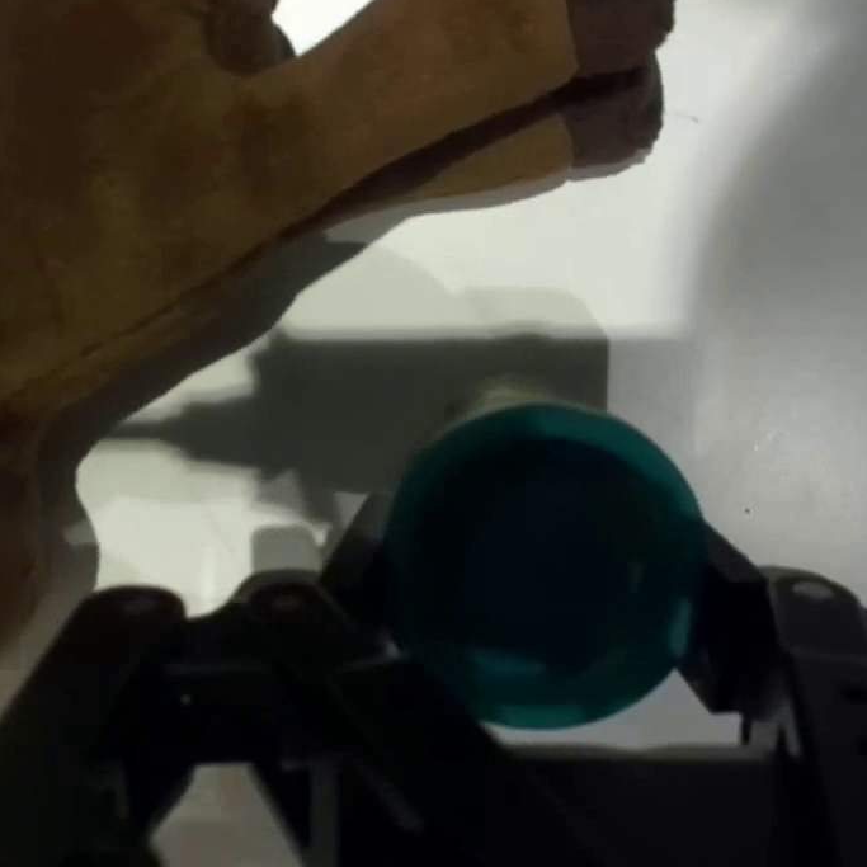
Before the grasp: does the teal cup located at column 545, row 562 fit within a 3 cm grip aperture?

No

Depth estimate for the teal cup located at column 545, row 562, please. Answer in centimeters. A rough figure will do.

15 cm

